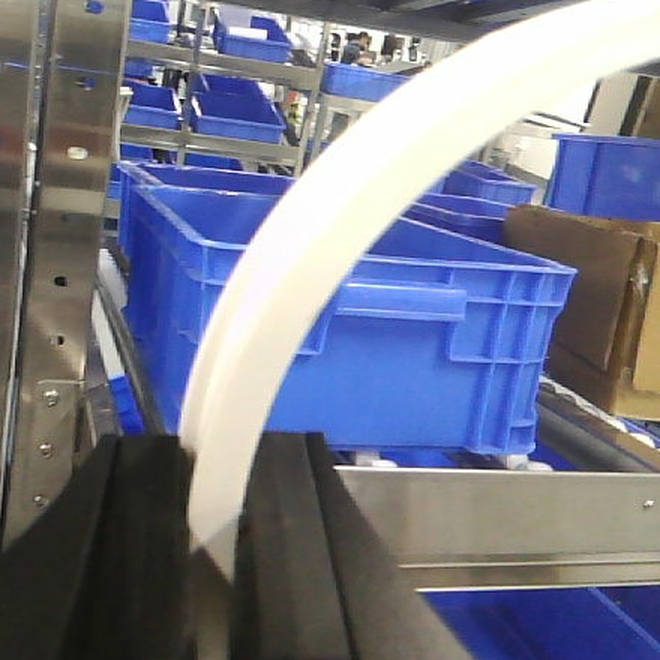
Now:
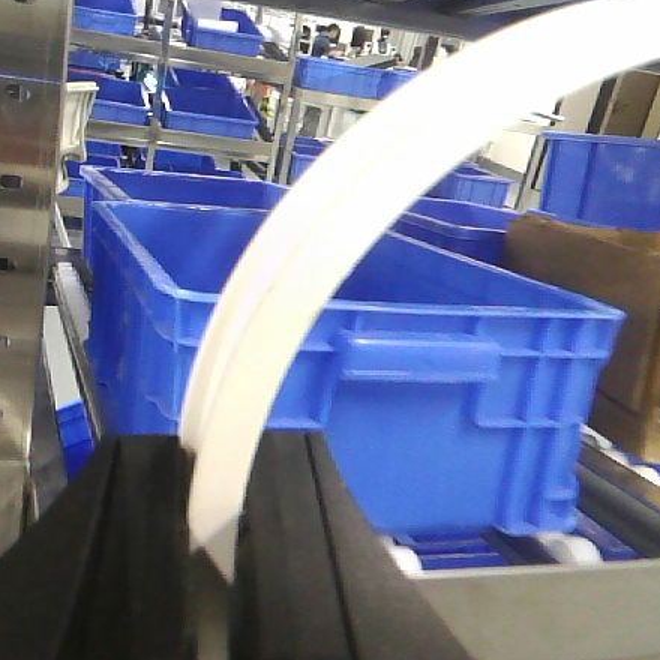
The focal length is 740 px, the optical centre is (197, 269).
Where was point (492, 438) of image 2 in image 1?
[463, 372]
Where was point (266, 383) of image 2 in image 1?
moved
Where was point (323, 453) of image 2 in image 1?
on the gripper
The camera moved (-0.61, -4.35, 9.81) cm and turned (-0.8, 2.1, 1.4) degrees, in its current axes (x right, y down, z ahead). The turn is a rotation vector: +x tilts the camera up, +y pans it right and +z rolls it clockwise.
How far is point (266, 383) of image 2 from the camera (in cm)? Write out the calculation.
Same point in image 1: it moved, so can't triangulate
Depth ≈ 9.7 cm
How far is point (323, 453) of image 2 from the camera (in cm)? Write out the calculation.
Same point in image 1: it moves with the camera, so can't triangulate
Depth ≈ 10.3 cm
